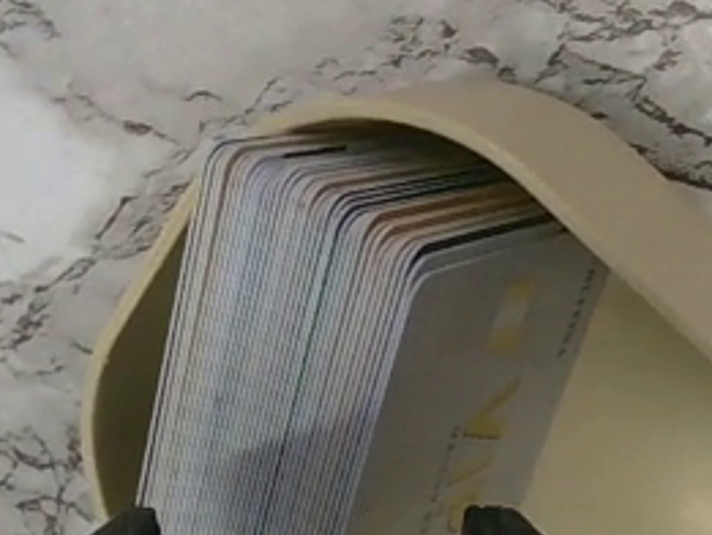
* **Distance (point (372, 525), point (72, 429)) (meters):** 0.11
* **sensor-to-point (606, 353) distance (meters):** 0.19
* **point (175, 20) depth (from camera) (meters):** 0.21
